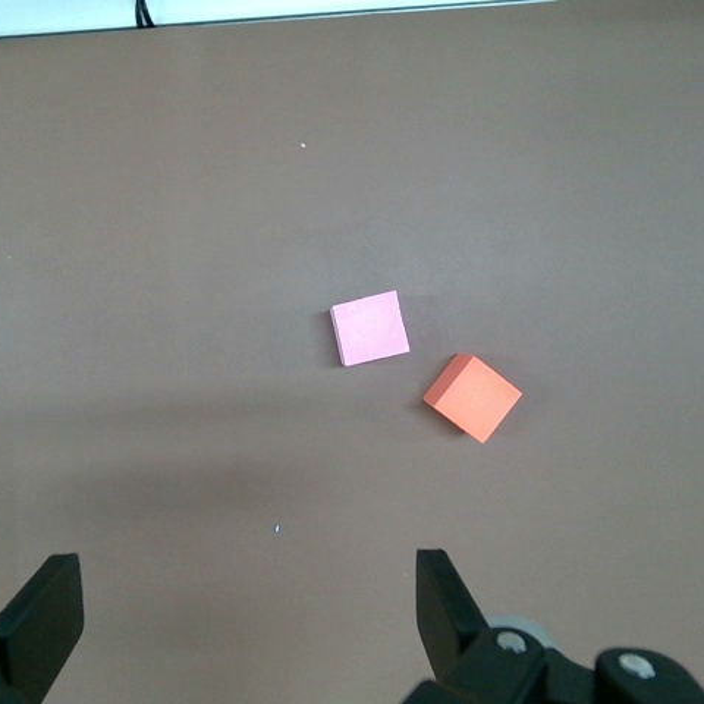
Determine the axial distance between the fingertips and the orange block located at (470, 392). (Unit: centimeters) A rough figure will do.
37 cm or so.
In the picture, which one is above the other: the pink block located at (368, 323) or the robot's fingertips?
The pink block located at (368, 323) appears above the robot's fingertips in the picture.
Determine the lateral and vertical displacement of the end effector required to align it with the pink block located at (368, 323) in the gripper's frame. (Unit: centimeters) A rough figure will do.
The gripper should go 9 cm to the right and 4 cm up.
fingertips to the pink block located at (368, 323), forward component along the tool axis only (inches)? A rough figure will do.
Estimated 15 in.
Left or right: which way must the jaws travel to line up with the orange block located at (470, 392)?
My answer: right.
